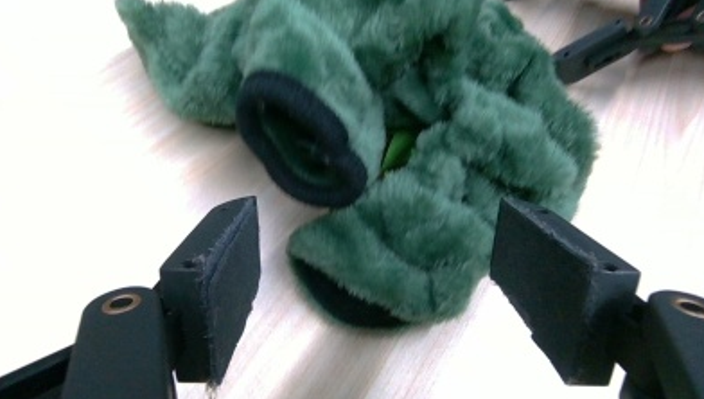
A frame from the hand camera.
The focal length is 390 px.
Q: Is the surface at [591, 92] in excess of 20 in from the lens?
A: no
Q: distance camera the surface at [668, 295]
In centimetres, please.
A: The distance between the lens and the surface at [668, 295] is 6.6 cm.
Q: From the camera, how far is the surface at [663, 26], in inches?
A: In this image, the depth of the surface at [663, 26] is roughly 7.7 in.
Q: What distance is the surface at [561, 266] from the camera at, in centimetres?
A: The distance between the lens and the surface at [561, 266] is 7.7 cm.
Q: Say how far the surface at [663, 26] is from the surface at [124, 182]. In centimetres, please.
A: The distance separating the surface at [663, 26] and the surface at [124, 182] is roughly 27.0 cm.
